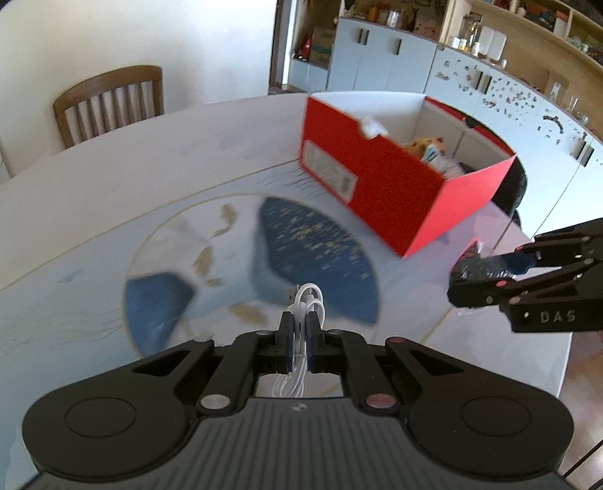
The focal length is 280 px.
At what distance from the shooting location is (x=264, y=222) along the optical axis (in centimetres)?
30.9

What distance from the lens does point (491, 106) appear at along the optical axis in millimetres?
1347

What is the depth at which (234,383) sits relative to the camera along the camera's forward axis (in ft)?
0.222

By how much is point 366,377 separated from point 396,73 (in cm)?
234.6

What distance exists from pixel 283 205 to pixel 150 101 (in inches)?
37.89

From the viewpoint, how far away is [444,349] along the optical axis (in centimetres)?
23.0

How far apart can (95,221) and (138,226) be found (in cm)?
6.8

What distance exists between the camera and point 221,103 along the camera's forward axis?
1.755ft

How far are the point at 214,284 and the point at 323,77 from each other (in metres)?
2.760

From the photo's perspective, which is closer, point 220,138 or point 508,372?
point 508,372

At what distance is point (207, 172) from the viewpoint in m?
0.363

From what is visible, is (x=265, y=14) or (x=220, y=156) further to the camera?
(x=265, y=14)

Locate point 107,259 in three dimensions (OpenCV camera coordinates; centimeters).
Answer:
(-20.1, 0.8, 24.8)

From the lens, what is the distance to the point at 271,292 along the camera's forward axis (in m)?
0.251

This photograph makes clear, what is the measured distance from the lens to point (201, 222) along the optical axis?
298 mm

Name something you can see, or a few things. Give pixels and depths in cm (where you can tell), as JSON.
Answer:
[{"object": "coiled white cable", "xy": [307, 302]}, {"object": "bag", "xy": [475, 266], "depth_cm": 17.9}]

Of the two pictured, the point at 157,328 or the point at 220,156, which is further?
the point at 220,156

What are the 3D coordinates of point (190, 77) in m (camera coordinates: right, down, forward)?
(-0.461, -0.742, 0.974)
